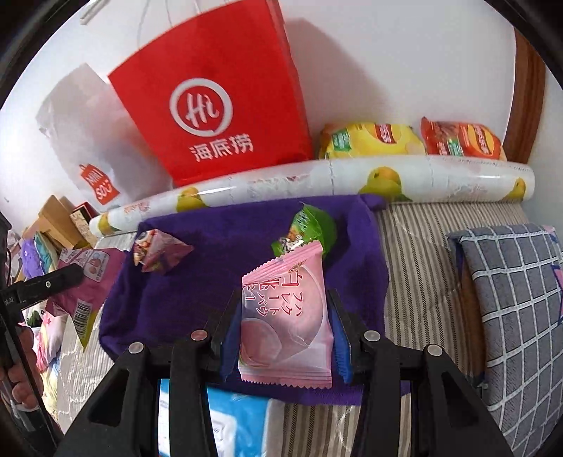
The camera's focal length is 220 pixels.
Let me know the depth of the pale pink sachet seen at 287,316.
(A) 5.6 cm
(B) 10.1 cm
(B)
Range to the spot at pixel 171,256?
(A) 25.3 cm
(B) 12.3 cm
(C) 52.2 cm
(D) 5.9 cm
(A)
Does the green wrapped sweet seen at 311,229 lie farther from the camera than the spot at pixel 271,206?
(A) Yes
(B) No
(B)
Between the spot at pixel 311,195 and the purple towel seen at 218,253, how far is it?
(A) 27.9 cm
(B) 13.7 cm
(B)
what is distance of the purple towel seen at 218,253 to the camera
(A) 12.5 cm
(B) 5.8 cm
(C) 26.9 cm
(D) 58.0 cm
(C)
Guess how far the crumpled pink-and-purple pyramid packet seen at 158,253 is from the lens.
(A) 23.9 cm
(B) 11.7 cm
(A)
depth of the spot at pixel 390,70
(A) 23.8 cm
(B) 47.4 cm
(A)
